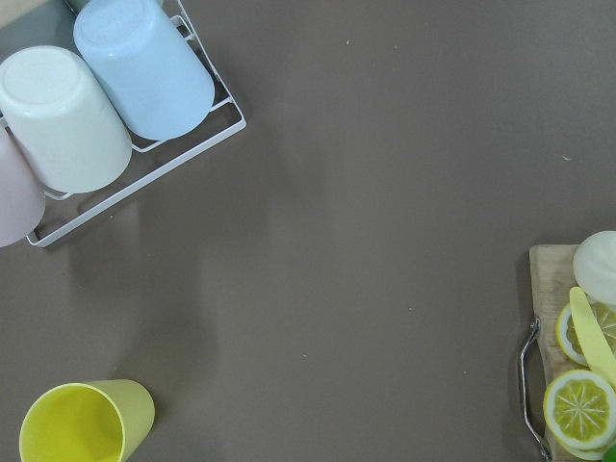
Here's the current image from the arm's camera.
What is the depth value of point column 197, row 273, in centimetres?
40.9
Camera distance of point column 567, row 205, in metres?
0.404
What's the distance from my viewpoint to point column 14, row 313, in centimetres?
41.1
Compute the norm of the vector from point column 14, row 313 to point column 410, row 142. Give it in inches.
15.7
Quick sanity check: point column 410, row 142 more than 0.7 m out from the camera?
nope
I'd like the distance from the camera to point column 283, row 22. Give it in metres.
0.447
